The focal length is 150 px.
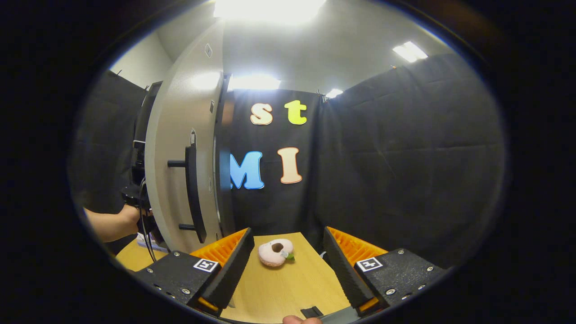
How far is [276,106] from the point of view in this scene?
114.3 centimetres

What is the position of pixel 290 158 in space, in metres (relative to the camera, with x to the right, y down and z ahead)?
(0.010, -0.062, 1.076)

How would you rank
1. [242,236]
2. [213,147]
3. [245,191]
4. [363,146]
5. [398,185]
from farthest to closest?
[245,191] > [363,146] > [398,185] > [213,147] > [242,236]

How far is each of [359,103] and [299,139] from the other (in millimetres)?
561

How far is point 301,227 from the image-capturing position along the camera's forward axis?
1.020 metres

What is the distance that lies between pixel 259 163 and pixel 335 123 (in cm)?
67.5

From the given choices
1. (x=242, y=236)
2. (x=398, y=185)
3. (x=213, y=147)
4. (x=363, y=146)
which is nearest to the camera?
(x=242, y=236)

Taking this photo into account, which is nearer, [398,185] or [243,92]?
[398,185]

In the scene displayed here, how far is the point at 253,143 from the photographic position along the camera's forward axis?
1.042 meters

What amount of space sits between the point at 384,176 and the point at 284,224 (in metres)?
0.769

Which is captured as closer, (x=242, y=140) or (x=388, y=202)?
(x=388, y=202)

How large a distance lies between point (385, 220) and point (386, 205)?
94 mm

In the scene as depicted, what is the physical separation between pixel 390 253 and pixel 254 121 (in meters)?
1.175

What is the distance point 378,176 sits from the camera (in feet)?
2.155

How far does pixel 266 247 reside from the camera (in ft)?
1.823

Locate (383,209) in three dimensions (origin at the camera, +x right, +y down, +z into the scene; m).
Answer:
(0.492, 0.256, 0.595)

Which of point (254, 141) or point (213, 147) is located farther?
point (254, 141)

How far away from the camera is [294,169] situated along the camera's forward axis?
106.4 cm

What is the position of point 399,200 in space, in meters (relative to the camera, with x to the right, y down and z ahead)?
(0.534, 0.188, 0.518)

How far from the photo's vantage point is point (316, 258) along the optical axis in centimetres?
58.9

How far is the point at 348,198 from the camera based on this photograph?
0.829 m

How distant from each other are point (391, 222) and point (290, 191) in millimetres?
722

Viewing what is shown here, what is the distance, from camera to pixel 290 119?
3.750ft
